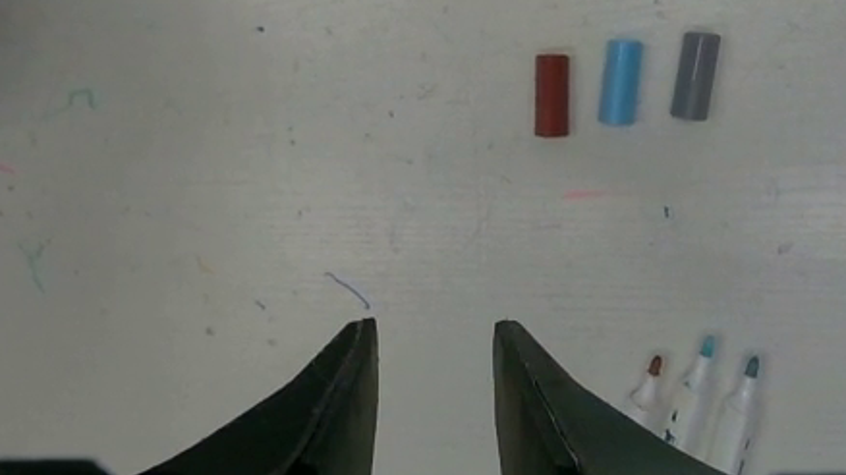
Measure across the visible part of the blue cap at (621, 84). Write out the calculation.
Real size ≈ 3.1 cm
Edges: (616, 126), (627, 40)
Size in the image = √((627 − 616)² + (126 − 40)²) = 87 px
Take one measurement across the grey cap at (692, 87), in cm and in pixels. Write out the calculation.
Real size ≈ 3.1 cm
Edges: (687, 120), (703, 31)
Size in the image = √((703 − 687)² + (120 − 31)²) = 90 px
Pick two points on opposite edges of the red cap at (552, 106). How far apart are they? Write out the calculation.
Real size ≈ 3.0 cm
Edges: (552, 55), (552, 138)
Size in the image = 138 − 55 = 83 px
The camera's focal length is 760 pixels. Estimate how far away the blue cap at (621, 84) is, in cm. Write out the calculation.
Depth = focal length × real size ÷ size in the image = 760 × 3.1 ÷ 87 = 27.1 cm
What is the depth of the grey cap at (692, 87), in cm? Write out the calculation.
Depth = focal length × real size ÷ size in the image = 760 × 3.1 ÷ 90 = 26.2 cm
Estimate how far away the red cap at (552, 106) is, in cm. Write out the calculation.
Depth = focal length × real size ÷ size in the image = 760 × 3.0 ÷ 83 = 27.5 cm
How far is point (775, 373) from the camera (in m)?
0.285
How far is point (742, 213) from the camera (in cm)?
27.7
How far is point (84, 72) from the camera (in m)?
0.342
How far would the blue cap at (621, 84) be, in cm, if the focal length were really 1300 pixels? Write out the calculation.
Depth = focal length × real size ÷ size in the image = 1300 × 3.1 ÷ 87 = 46.3 cm
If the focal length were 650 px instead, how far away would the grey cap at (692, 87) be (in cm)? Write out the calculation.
Depth = focal length × real size ÷ size in the image = 650 × 3.1 ÷ 90 = 22.4 cm
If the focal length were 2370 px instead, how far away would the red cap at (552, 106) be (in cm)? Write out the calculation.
Depth = focal length × real size ÷ size in the image = 2370 × 3.0 ÷ 83 = 85.7 cm
